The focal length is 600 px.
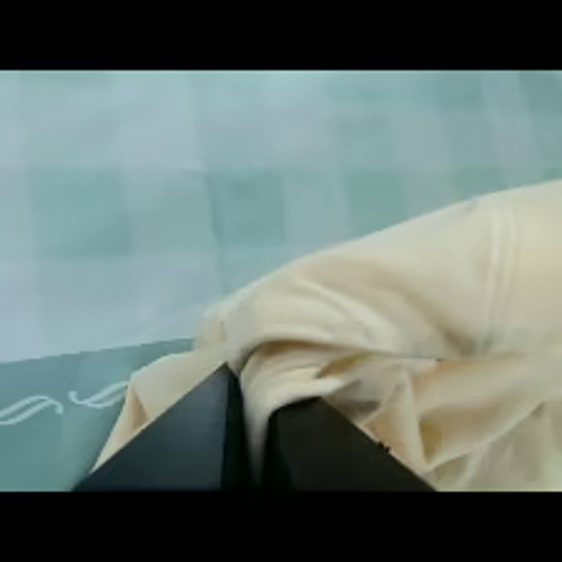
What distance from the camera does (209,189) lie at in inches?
11.19

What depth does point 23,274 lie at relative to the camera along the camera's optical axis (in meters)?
0.241

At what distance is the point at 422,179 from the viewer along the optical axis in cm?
34.2

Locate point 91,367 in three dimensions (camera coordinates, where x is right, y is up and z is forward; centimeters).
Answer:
(-6.9, -3.1, 24.4)

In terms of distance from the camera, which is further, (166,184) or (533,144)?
(533,144)

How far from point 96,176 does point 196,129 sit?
5.6 cm

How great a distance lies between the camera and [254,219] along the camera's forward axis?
0.955 feet

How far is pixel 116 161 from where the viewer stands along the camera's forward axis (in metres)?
0.268

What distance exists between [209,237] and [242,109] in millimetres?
71

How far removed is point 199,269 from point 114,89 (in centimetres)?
9.1

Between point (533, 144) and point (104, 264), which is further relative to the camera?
point (533, 144)

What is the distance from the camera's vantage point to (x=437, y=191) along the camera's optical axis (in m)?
0.345

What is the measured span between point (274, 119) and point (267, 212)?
2.01 inches

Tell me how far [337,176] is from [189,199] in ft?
0.277

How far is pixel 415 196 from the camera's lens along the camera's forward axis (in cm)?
33.7

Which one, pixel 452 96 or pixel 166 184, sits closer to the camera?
pixel 166 184

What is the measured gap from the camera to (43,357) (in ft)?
0.779

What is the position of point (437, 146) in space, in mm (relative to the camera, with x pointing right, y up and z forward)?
(103, 84, 352)

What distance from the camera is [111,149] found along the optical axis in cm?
26.8

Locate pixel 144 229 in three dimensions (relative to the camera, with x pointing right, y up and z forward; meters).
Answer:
(-0.052, 0.027, 0.266)

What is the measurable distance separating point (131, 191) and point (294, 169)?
8.6cm
